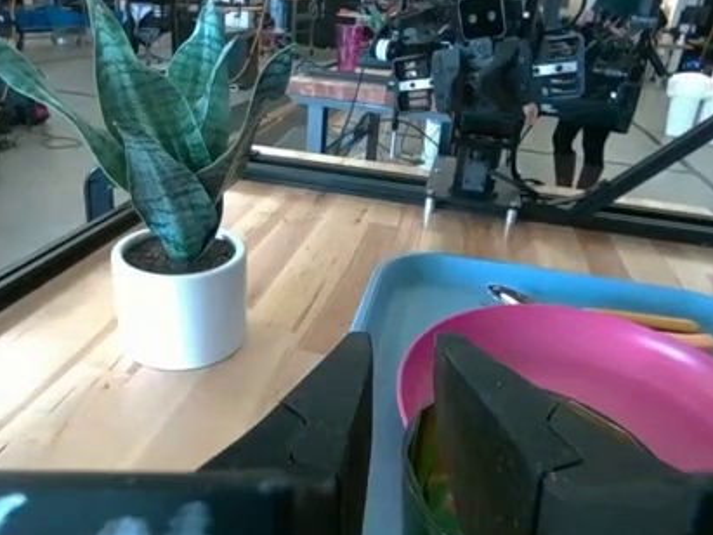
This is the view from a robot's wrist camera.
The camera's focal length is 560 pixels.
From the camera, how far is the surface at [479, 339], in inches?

approx. 17.0 in

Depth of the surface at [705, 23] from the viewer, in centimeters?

approx. 431.9 cm

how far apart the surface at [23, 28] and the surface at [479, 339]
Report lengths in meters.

approx. 4.869 m

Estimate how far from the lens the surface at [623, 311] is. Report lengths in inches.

approx. 21.2 in

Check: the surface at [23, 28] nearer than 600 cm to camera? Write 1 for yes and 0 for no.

1

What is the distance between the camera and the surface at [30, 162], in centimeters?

approx. 342.5 cm

